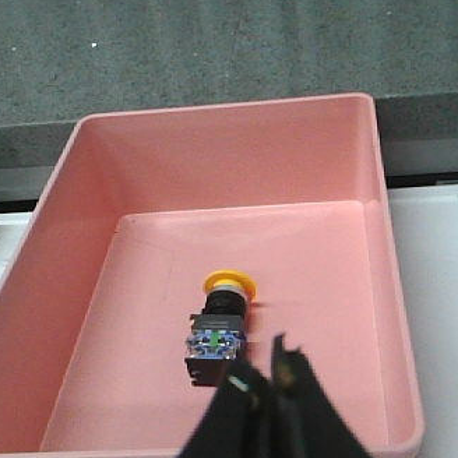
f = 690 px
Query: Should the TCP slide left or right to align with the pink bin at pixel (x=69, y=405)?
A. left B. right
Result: A.
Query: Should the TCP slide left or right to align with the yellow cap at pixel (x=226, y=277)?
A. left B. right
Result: A.
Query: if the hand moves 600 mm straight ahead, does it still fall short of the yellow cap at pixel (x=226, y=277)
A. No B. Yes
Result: A.
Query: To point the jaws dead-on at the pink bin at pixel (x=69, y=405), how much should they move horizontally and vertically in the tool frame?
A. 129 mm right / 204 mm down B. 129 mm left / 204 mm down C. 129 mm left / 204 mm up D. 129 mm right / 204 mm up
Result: B.
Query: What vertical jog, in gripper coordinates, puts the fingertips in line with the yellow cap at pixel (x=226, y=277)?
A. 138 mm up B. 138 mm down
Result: B.
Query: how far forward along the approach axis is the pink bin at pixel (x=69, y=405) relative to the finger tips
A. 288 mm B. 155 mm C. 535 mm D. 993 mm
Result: A.
